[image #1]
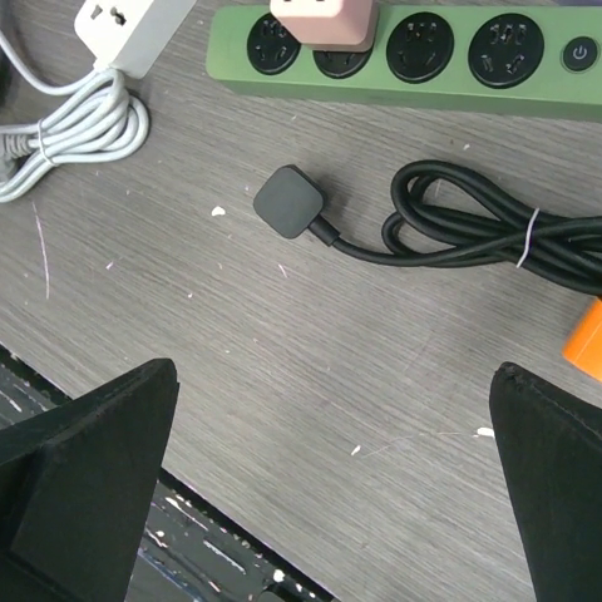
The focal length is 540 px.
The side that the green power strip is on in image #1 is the right.
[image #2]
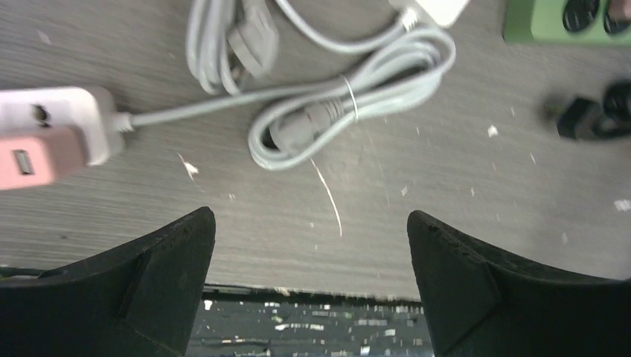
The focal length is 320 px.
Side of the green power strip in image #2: right.
